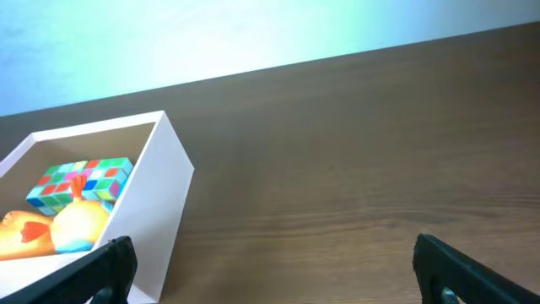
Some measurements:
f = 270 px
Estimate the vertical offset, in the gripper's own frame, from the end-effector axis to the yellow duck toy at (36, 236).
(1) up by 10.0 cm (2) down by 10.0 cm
2
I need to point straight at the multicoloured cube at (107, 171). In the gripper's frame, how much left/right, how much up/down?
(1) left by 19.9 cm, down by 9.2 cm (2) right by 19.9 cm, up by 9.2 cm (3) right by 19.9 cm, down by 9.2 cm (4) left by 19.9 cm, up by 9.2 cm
1
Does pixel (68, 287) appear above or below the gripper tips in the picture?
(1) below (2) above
1
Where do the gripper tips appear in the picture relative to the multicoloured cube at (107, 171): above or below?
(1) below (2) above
1
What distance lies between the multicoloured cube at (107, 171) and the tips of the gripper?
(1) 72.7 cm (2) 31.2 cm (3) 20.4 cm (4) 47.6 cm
2
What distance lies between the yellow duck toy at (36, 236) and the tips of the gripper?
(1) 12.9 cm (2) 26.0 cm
2
